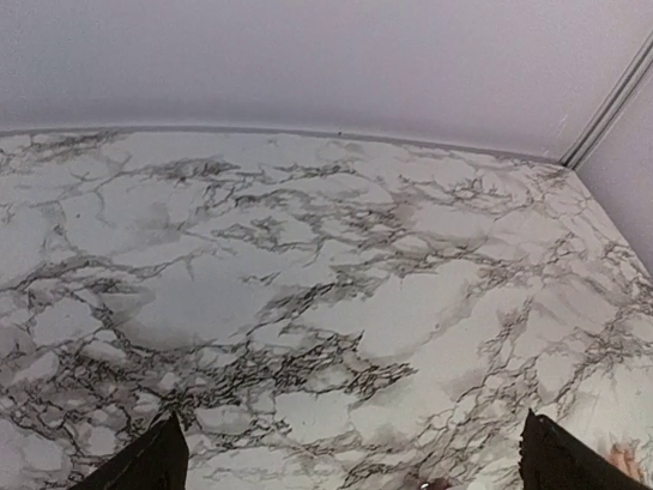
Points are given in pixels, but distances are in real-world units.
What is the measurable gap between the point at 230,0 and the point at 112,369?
0.377 metres

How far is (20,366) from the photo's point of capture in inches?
9.25

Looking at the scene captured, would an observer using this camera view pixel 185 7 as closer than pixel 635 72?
Yes

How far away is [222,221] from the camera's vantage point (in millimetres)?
380

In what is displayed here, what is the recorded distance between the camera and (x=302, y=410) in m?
0.285

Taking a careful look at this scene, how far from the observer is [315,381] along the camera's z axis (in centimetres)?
30.3

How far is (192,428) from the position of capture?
0.253m

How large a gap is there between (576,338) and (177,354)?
0.429 m

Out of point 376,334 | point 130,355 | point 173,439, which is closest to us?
point 173,439

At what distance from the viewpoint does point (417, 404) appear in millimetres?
312

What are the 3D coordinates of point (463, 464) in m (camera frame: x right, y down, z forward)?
(0.109, 0.179, 0.283)

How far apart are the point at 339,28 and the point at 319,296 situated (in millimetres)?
319

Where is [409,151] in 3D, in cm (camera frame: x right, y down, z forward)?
(11.6, -13.2, 55.4)

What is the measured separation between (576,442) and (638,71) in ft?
2.738

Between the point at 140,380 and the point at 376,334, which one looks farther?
the point at 376,334

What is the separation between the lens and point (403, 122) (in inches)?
22.82

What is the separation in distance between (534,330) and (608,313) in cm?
16.6

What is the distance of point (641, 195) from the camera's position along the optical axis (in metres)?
0.617

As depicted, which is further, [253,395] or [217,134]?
[217,134]

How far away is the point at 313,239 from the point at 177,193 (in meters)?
0.144

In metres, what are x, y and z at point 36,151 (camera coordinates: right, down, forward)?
(-0.325, -0.101, 0.365)

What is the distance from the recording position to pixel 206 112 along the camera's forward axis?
1.556ft

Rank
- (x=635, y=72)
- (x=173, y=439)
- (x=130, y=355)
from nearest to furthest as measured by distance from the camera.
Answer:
(x=173, y=439), (x=130, y=355), (x=635, y=72)
